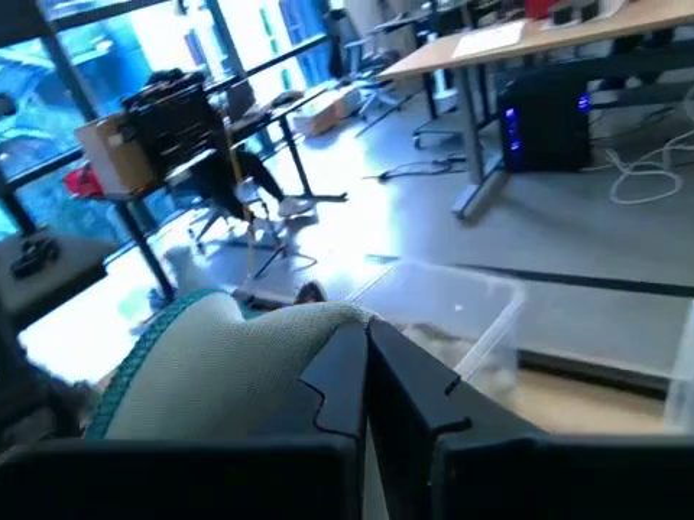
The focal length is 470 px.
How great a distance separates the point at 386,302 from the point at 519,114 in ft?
9.07

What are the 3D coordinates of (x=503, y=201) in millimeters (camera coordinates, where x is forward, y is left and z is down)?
(2847, -931, -349)

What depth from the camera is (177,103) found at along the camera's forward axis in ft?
8.15

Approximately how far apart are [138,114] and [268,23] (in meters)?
3.05

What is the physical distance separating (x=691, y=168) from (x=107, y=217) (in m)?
4.04

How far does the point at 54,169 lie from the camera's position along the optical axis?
3571mm

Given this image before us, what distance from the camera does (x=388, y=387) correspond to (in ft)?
0.27

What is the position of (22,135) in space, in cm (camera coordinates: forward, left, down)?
(349.2, 250.9, -96.6)

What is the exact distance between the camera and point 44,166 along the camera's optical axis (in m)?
3.50

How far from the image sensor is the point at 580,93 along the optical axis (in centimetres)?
271.2

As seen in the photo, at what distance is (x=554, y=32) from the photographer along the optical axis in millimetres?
2166

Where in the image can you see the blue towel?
[286, 347]

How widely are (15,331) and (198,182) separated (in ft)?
7.65

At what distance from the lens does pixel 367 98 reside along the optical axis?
5320mm

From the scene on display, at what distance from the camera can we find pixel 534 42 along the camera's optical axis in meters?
2.13

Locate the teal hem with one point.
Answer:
(119,382)

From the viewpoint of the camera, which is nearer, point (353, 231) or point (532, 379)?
point (532, 379)

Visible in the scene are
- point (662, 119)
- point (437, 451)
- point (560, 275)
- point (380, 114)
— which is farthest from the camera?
point (380, 114)

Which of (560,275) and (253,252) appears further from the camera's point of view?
(253,252)
